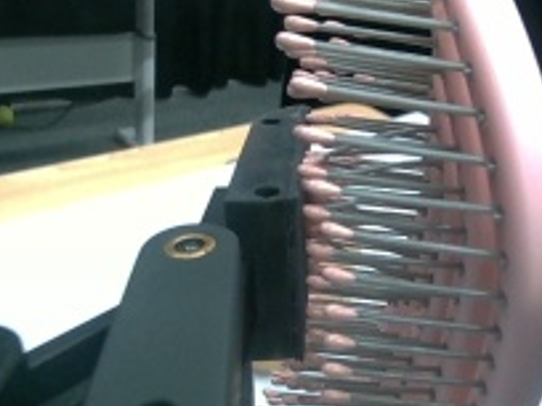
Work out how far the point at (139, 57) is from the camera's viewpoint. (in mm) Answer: I'd say 1812 millimetres.
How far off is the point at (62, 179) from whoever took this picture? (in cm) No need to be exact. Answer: I'd estimate 51 centimetres.
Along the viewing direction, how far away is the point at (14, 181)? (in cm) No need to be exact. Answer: That's 50 centimetres.
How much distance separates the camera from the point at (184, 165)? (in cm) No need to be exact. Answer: Close to 53 centimetres.
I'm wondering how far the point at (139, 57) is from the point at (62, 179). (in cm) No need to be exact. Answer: My estimate is 139 centimetres.
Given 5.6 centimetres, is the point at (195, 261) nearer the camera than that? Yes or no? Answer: no
